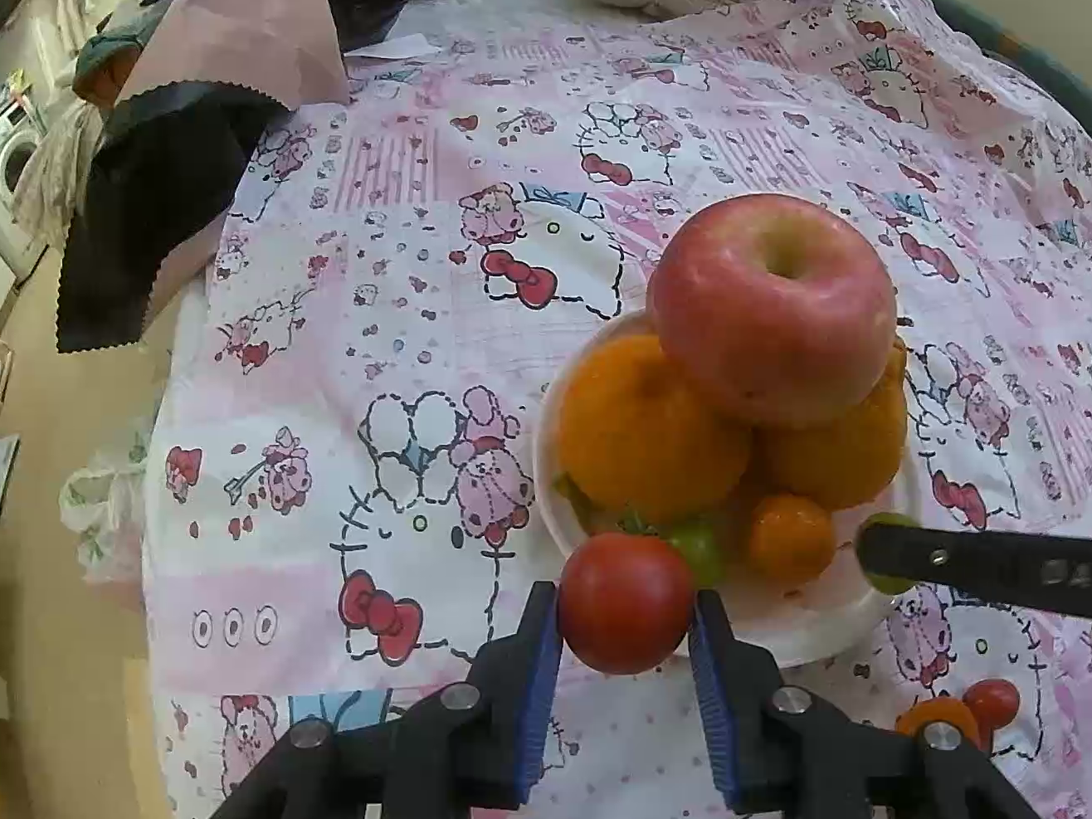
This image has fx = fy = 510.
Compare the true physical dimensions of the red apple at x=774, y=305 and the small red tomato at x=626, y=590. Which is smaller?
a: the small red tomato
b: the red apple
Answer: a
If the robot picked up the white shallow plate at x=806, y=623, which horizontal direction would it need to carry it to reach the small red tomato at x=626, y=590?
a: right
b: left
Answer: b
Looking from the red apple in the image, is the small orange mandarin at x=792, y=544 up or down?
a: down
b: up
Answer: a
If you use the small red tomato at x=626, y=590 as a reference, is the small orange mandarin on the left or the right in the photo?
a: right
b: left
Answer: a
